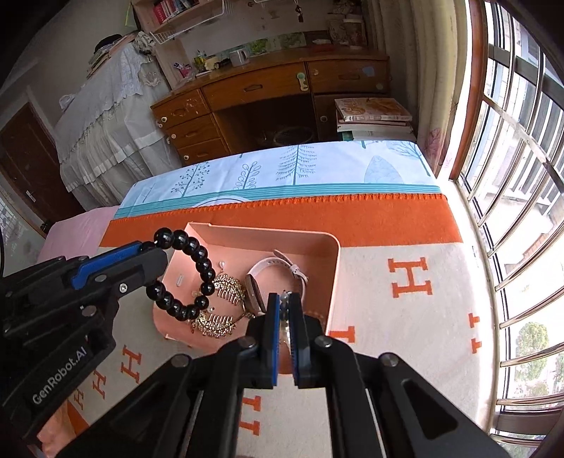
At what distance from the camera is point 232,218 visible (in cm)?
29.6

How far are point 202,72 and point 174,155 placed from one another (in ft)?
1.935

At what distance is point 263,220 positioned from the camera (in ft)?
0.919

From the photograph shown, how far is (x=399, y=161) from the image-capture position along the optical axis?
11.33 inches

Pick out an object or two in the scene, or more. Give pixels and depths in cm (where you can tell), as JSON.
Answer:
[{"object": "pink-strapped watch", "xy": [271, 278], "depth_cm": 23.2}, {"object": "black bead bracelet", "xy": [190, 273]}, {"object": "orange-and-cream blanket", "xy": [405, 282], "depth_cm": 19.4}, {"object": "tiny pendant", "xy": [222, 265], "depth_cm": 25.2}, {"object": "gold hair combs", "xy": [231, 289], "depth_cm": 23.2}]

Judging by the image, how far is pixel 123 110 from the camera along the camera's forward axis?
2.629ft

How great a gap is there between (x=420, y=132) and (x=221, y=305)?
2.167 ft

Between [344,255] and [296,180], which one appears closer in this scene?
[344,255]

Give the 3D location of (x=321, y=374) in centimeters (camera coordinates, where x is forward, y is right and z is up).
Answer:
(6.8, 1.4, -4.8)

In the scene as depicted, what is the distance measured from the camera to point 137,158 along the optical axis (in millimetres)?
1043

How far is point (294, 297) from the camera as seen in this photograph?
11.7 cm

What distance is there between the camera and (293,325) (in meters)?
0.093

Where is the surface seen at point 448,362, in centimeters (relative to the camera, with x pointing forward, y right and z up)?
(13.8, 16.0, -11.6)

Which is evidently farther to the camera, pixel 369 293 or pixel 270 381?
pixel 369 293

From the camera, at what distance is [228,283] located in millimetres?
235

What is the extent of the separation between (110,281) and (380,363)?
124mm

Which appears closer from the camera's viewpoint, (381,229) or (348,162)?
(381,229)

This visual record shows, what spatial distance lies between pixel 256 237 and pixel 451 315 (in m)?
0.226
